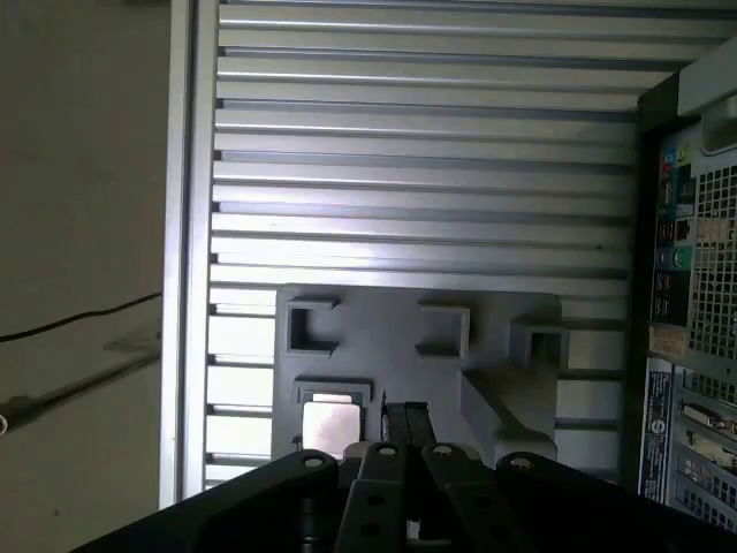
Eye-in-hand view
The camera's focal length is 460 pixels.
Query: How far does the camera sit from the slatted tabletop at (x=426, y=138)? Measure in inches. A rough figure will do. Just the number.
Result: 14
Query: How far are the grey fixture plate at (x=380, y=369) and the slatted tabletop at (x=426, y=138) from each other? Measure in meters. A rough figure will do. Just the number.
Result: 0.18
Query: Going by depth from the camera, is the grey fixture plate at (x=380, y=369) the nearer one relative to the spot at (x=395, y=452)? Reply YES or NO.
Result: NO.
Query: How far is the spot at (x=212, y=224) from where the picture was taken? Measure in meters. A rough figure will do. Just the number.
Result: 0.35
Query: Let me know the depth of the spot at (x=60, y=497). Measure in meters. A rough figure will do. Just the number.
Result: 1.22
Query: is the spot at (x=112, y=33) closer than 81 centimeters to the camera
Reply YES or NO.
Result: NO.
